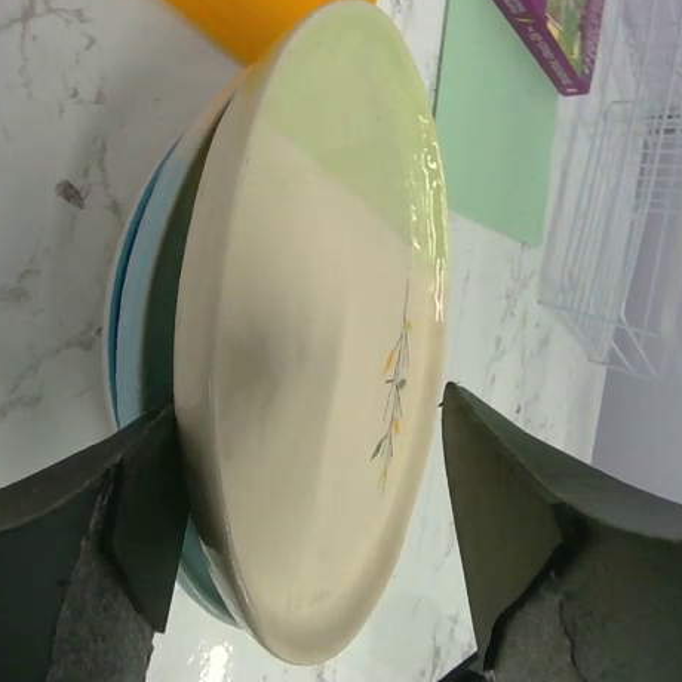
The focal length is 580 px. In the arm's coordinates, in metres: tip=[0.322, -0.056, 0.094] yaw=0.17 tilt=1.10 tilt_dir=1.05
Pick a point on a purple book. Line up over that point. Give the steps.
Purple book: at (552, 8)
Spot straight below the gripper: (126, 364)
Gap right in the picture ≈ 0.331 m
Gap up in the picture ≈ 0.215 m
Picture right, in the arm's axes = (cos(yaw), sin(yaw)) = (cos(0.17), sin(0.17)) = (0.986, 0.169)
Picture up, in the arm's axes = (-sin(yaw), cos(yaw)) = (-0.169, 0.986)
Move = gap right × picture right + gap up × picture up = 0.331 × (0.986, 0.169) + 0.215 × (-0.169, 0.986) = (0.290, 0.268) m
New position = tip + move = (0.322, -0.056) + (0.290, 0.268) = (0.612, 0.212) m
Distance to move = √(0.290² + 0.268²) = 0.395 m
Already lined up (within 0.02 m)? 0.395 ≥ 0.02, so no
